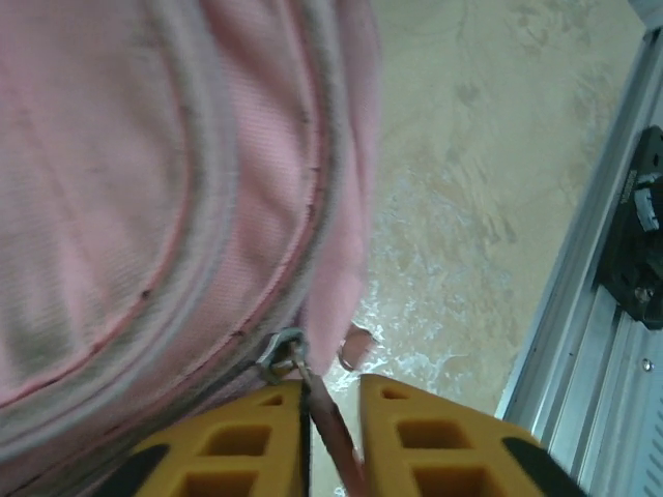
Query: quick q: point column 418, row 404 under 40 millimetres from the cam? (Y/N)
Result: N
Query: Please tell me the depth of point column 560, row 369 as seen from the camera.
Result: The camera is 260 millimetres from point column 560, row 369.
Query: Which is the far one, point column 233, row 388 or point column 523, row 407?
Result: point column 523, row 407
